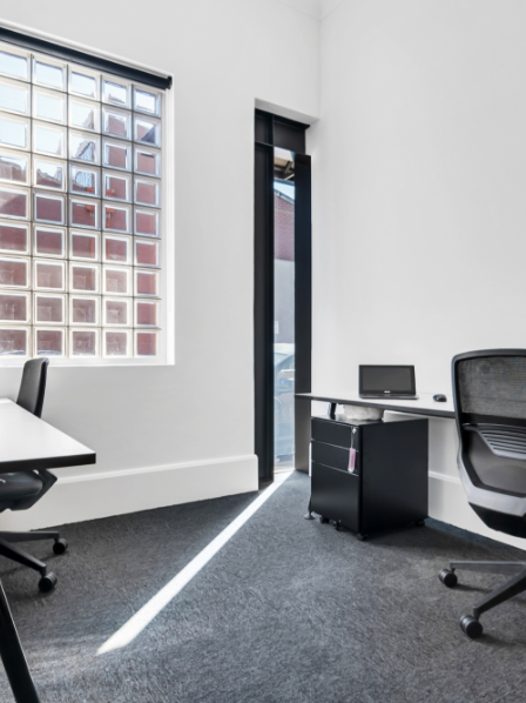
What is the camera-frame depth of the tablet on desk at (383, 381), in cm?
284.4
